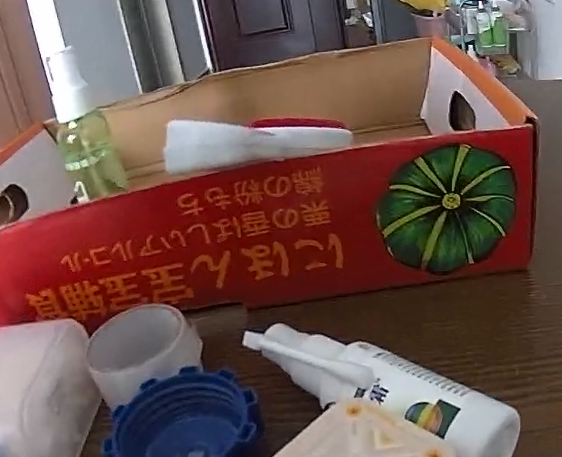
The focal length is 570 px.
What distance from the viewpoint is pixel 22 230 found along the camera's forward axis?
240 millimetres

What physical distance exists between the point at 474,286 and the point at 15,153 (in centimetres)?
34.5

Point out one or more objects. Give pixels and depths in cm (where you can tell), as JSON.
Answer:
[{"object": "blue cap", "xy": [181, 433], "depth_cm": 18.8}, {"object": "clear cup-shaped cap", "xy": [143, 352]}, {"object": "white spray bottle", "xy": [421, 394], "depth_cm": 15.3}]

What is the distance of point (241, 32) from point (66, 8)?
2191 millimetres

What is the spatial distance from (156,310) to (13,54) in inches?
16.27

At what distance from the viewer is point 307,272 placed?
0.810ft

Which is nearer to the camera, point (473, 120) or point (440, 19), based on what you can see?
point (473, 120)

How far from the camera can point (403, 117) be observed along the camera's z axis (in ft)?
1.435

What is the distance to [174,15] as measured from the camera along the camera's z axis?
13.202 feet

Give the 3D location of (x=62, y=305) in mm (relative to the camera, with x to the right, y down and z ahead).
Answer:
(-105, 33, 261)

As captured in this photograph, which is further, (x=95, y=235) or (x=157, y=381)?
(x=95, y=235)

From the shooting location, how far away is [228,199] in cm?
23.0

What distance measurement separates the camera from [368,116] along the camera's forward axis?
1.440 ft

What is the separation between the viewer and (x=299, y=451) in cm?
12.8

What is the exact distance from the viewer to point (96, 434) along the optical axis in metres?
0.211

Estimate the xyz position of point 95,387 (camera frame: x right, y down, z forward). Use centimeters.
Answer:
(-7.7, 6.1, 22.1)

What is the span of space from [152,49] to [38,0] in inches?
54.75

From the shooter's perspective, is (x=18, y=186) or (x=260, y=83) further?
(x=260, y=83)
